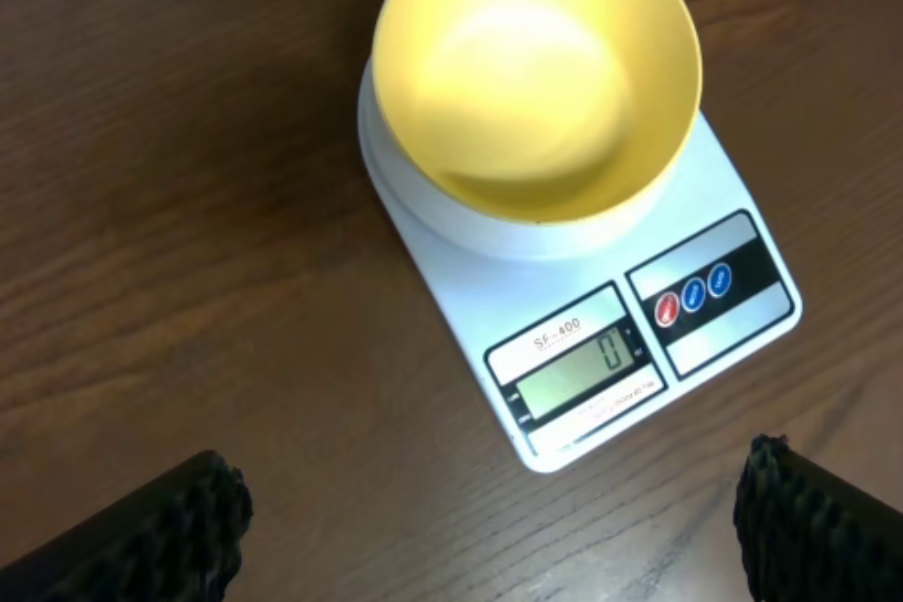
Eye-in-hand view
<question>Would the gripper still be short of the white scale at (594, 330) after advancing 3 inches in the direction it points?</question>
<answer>Yes</answer>
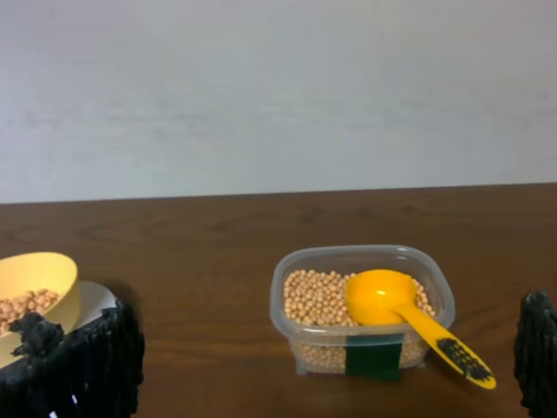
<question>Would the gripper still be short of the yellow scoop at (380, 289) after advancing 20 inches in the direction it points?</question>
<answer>No</answer>
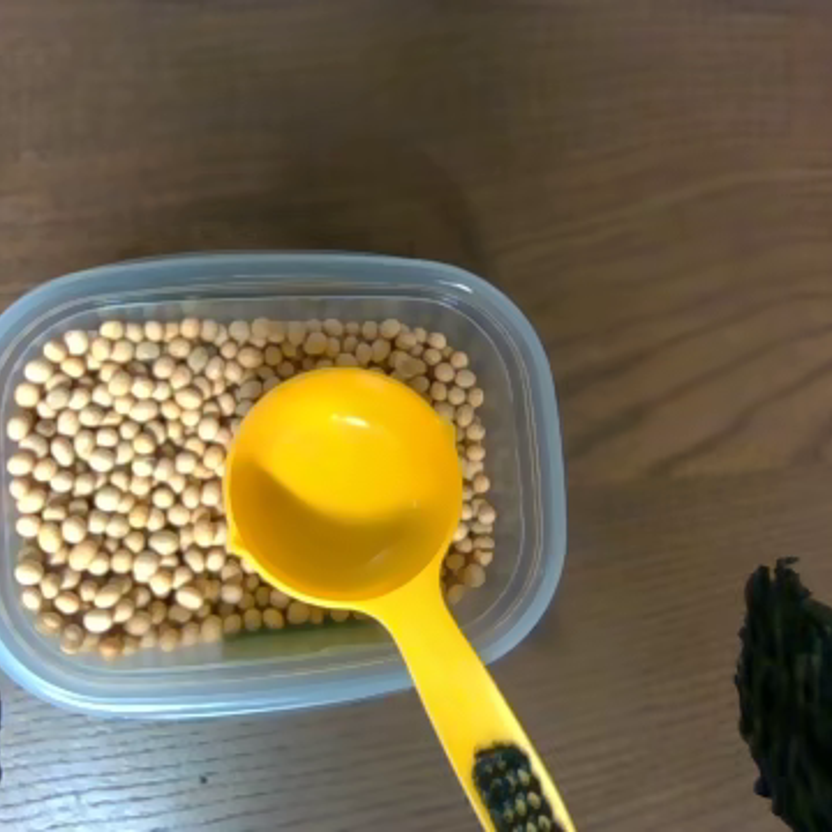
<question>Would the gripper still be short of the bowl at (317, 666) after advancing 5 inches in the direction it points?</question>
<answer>No</answer>
